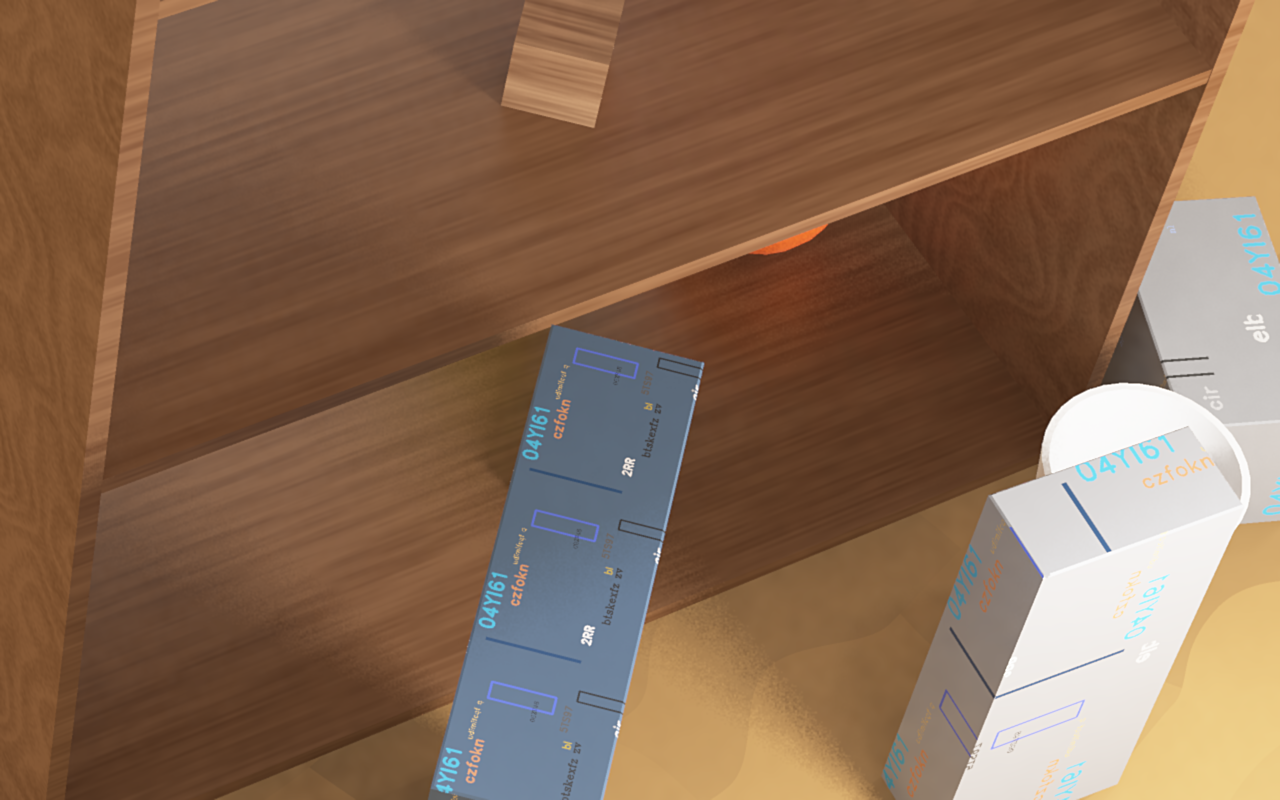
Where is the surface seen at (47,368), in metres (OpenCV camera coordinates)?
(-0.197, -0.010, 1.519)

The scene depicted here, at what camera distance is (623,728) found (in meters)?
1.809

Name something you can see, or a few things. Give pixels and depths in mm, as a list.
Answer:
- cube (562, 58): 1638 mm

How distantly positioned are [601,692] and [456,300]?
0.193m

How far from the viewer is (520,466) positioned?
1.520m

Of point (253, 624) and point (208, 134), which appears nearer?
point (208, 134)

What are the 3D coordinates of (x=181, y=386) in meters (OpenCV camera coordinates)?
(-0.157, -0.005, 1.563)

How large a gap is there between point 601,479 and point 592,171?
169mm

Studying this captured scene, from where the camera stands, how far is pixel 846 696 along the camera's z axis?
6.022 ft

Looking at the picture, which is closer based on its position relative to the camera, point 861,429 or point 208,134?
point 208,134

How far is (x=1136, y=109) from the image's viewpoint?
1786 mm

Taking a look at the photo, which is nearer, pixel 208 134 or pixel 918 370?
pixel 208 134

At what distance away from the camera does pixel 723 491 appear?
187.7 cm

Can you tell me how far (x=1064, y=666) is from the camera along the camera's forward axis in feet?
5.624

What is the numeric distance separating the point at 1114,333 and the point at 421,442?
28.7 centimetres

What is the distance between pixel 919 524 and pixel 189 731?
0.326 meters

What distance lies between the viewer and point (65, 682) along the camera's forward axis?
63.98 inches

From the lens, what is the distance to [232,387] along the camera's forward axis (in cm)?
156.6
